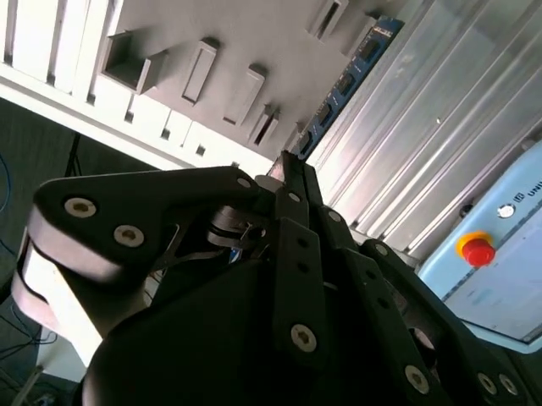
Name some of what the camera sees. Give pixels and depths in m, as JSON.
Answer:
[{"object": "red button", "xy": [477, 250], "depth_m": 0.344}, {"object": "grey fixture plate", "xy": [254, 34], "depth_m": 0.290}]

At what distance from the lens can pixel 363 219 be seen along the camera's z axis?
0.396m

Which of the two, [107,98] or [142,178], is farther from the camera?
[107,98]

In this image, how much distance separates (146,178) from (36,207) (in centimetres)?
2.9

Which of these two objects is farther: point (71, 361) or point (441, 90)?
point (71, 361)

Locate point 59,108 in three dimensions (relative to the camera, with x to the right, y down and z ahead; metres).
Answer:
(-0.216, -0.094, 0.342)

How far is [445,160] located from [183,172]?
0.327 meters

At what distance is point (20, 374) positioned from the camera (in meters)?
2.018

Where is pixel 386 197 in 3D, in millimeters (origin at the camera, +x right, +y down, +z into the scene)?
(132, -3, 378)

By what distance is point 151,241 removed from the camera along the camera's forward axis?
0.075 metres

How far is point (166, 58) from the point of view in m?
0.304

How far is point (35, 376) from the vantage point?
1845 millimetres

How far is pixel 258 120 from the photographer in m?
0.328

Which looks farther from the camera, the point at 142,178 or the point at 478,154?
the point at 478,154

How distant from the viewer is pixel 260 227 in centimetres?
11.8

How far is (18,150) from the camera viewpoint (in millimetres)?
1301

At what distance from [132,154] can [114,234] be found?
318 millimetres

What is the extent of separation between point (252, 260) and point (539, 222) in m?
0.386
